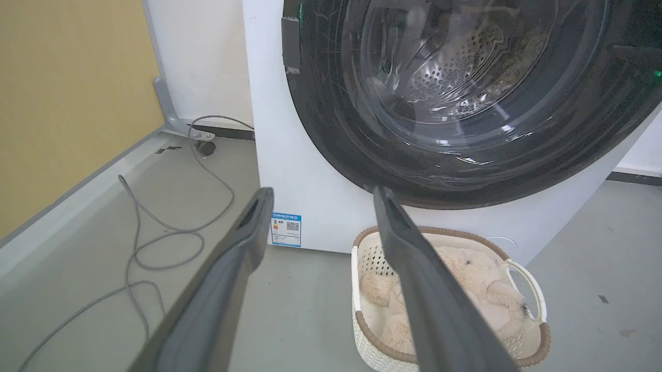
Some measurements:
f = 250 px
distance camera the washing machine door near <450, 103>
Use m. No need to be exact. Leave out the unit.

0.42

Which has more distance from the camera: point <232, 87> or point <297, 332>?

point <232, 87>

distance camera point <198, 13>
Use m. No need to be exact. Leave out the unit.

0.80

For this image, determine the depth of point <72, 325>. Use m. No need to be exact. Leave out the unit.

0.46

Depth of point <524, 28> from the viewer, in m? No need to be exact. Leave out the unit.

0.34

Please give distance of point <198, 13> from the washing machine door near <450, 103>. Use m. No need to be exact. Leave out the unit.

0.84

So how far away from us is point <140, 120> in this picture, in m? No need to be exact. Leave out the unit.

0.84

